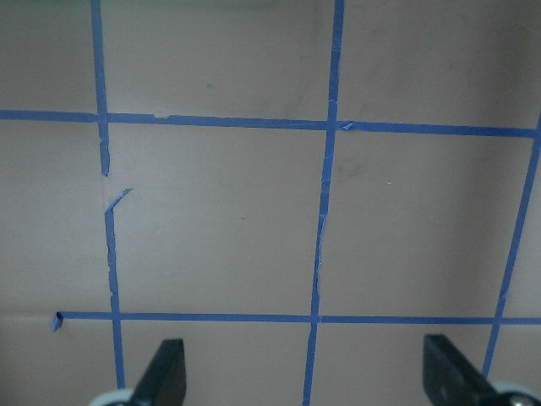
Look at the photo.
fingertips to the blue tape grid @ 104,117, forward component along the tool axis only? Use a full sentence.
The blue tape grid @ 104,117 lies ahead of the gripper tips, along the gripper axis, by 26.7 cm.
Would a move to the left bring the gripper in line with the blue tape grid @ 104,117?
Yep
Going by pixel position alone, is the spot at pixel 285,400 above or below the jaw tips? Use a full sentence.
In the shot, the spot at pixel 285,400 is below the jaw tips.
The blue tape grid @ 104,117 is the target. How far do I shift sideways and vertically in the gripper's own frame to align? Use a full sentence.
To center the blue tape grid @ 104,117 on the tool axis, the gripper moves 19.2 cm to the left and 12.2 cm up.
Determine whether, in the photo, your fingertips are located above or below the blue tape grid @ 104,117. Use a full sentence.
The fingertips appear below the blue tape grid @ 104,117 in the photo.
